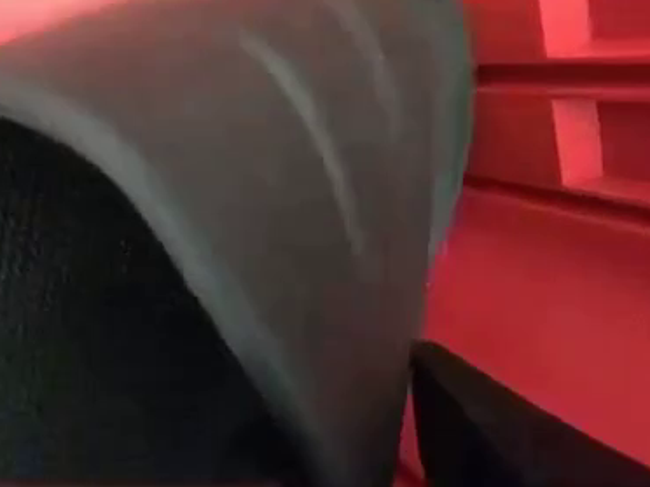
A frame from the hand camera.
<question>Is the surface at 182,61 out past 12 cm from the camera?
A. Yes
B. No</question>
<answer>B. No</answer>
